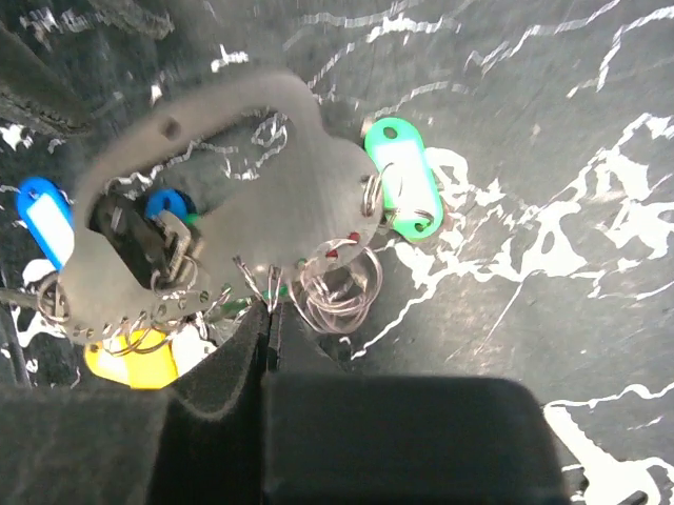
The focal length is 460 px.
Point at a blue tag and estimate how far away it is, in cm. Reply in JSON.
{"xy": [47, 223], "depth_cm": 20.5}
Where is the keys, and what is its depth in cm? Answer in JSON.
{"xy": [402, 174], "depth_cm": 17.3}
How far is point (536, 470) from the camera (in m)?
0.030
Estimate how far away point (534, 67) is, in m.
0.169
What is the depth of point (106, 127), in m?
0.201
